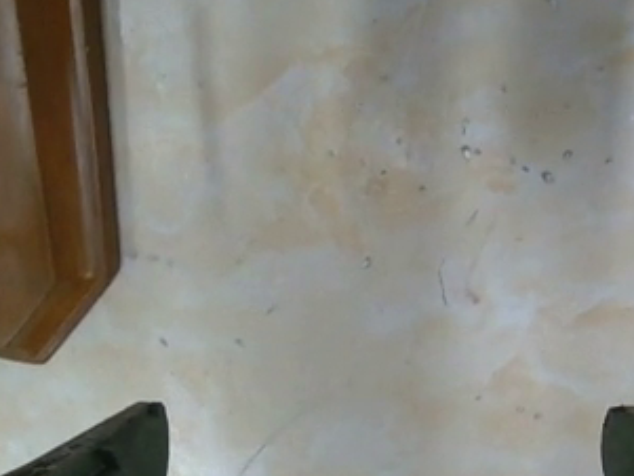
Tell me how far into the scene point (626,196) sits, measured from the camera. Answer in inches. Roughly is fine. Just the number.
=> 8
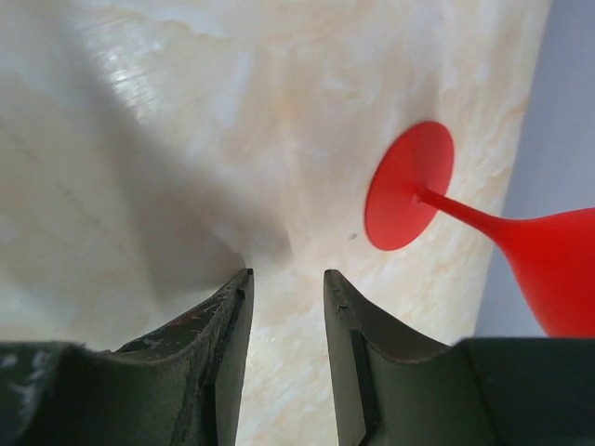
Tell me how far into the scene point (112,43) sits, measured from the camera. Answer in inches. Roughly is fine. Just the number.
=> 3
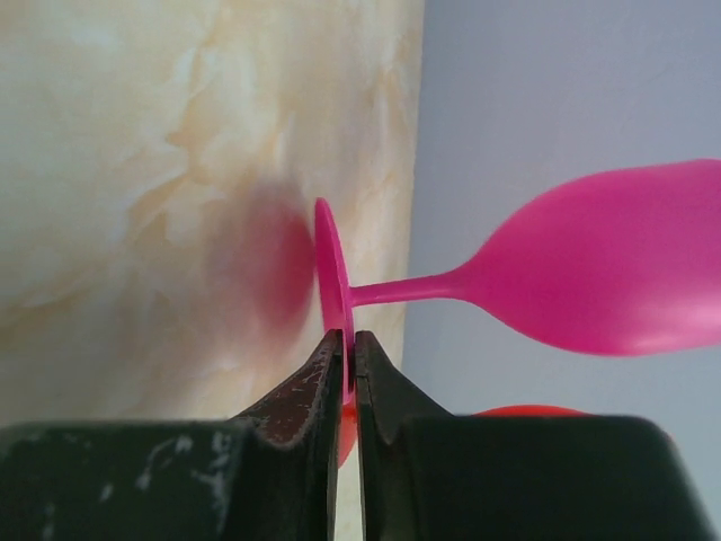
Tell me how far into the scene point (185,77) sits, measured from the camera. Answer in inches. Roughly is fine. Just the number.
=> 4
